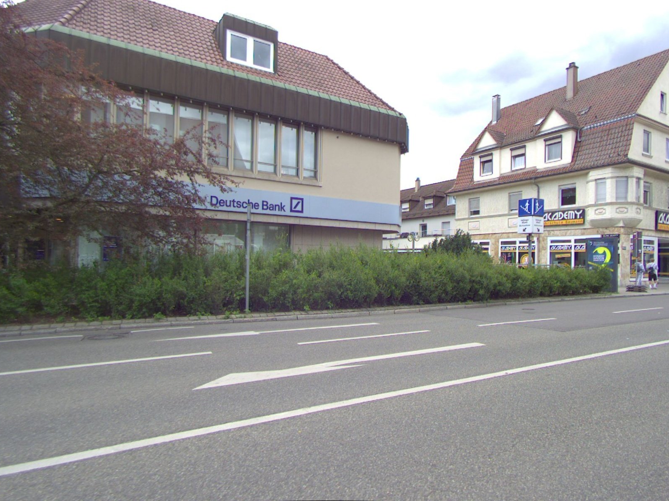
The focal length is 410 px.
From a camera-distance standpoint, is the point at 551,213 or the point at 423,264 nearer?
the point at 423,264

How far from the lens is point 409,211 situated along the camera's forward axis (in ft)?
149

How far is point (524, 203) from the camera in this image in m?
18.0

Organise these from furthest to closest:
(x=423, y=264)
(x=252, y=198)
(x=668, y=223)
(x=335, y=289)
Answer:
(x=668, y=223), (x=252, y=198), (x=423, y=264), (x=335, y=289)

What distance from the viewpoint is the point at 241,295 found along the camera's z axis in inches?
468

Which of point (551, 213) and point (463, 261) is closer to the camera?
point (463, 261)

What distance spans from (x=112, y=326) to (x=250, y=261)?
156 inches

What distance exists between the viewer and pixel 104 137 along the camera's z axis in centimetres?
925

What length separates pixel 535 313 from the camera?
11.1m

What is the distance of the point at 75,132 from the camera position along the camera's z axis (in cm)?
868

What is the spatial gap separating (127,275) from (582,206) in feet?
89.2

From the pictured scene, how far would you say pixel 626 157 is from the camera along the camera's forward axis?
24352 mm

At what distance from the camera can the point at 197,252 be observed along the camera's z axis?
11.7 m

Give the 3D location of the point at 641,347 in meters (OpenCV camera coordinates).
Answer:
(4.90, 1.49, 6.60)

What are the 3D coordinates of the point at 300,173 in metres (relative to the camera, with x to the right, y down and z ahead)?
(-1.45, -3.13, 17.50)

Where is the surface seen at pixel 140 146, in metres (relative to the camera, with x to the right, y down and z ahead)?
(-4.51, -2.32, 9.55)

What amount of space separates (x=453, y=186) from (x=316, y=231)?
20.2m

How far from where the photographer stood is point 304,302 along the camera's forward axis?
1106cm

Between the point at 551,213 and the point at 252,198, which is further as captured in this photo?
the point at 551,213

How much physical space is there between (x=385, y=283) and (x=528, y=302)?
533cm

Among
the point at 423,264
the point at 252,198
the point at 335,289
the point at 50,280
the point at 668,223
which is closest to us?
the point at 50,280

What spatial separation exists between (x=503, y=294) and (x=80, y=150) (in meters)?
14.2

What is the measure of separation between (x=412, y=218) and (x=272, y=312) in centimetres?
3619
